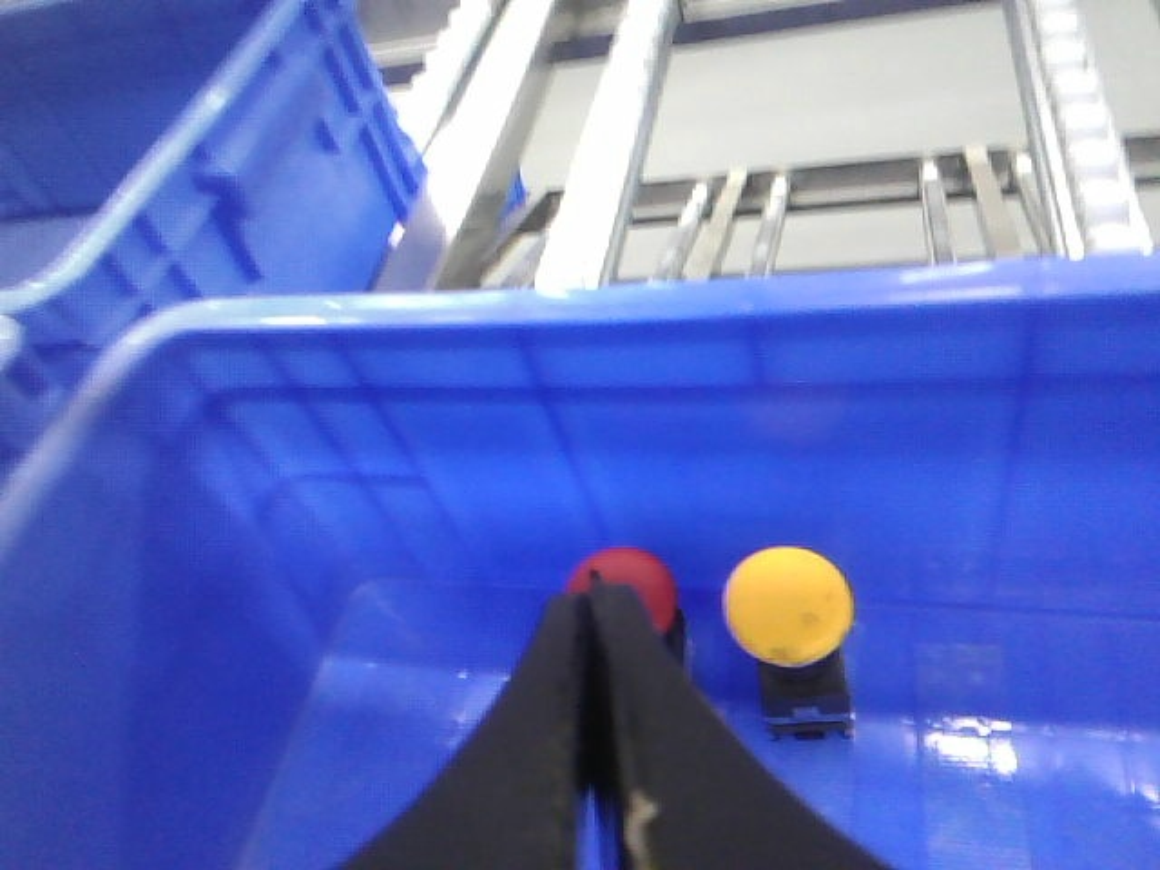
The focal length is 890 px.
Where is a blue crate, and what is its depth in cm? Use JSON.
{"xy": [292, 533], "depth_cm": 37.2}
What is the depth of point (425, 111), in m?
0.73
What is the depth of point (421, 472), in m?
0.34
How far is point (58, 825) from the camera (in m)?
0.27
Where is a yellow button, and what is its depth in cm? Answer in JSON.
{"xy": [787, 597], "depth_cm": 28.0}
